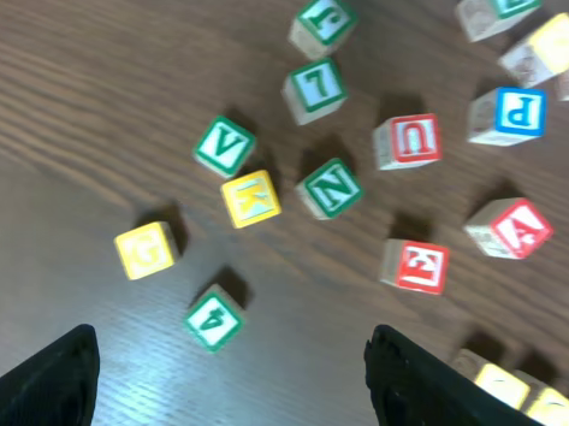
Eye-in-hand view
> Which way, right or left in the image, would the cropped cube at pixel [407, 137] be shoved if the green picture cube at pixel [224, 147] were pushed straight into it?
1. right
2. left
1
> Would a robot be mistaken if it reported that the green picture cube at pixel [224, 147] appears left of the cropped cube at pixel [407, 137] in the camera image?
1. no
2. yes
1
